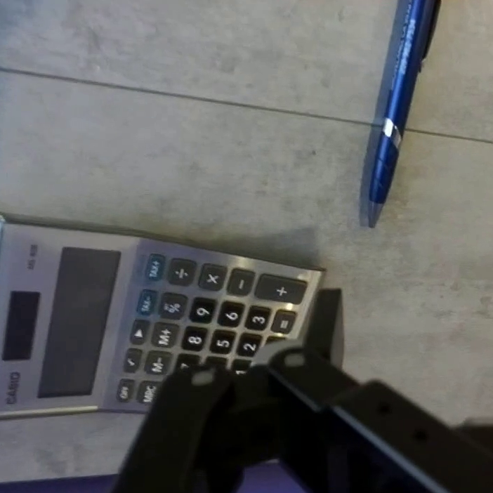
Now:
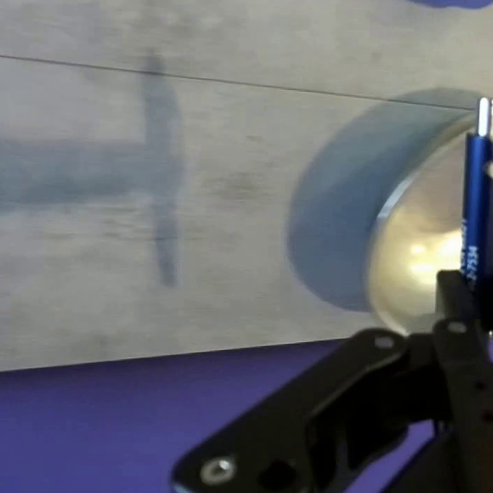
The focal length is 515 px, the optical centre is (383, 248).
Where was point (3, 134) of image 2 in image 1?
[436, 210]
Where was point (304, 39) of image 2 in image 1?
out of view
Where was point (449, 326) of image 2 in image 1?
on the gripper
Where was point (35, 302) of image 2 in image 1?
[397, 382]
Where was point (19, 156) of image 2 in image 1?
[440, 232]
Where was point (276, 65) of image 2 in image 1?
out of view
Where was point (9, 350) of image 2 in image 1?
hidden
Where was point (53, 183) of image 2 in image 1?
[455, 259]
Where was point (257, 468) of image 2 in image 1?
on the gripper
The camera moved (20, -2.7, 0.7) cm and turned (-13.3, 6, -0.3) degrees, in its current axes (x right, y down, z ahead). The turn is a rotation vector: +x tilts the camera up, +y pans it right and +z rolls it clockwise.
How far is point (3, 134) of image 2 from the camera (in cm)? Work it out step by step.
Match in image 1: (436, 210)
Lens distortion: small
Corrected for the turn = (436, 210) rotated by (13.3, -6, 0.3) degrees = (383, 86)
Disparity in x = 383 − 3 = 380 px
Pixels from centre = 383 − 383 = 0 px
Depth = (focal length × move right − pixels from centre × move ahead) ÷ disparity = (515 × 20 − 0 × 0.7) ÷ 380 = (10300 − 0) ÷ 380 = 10300 ÷ 380 = 27.1 cm
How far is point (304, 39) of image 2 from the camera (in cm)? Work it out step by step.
Match in image 1: out of view, so can't triangulate
Depth ≈ 29.5 cm
